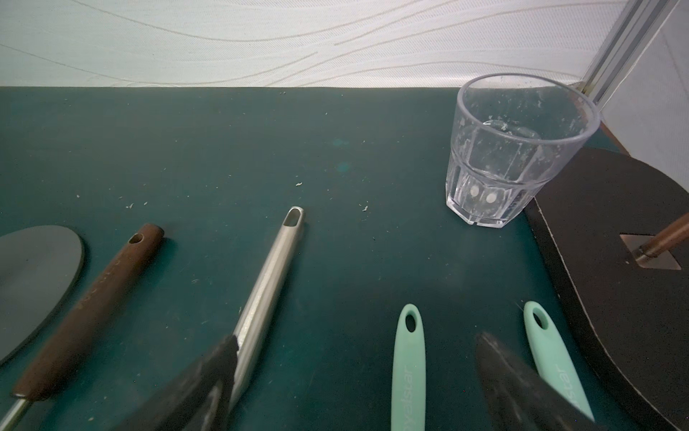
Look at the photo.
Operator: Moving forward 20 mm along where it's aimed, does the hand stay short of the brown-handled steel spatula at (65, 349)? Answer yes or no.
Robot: yes
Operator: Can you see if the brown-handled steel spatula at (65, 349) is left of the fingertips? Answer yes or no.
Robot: yes
